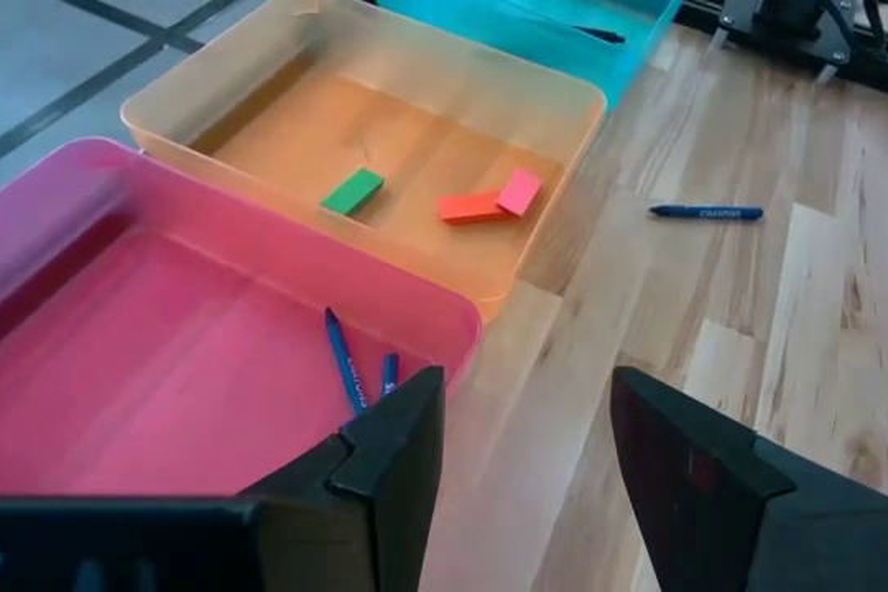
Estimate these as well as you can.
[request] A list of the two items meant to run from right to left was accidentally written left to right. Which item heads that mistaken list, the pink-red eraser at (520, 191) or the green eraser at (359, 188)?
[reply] The green eraser.
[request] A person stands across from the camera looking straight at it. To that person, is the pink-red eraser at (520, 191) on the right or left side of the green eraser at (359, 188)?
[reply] Left.
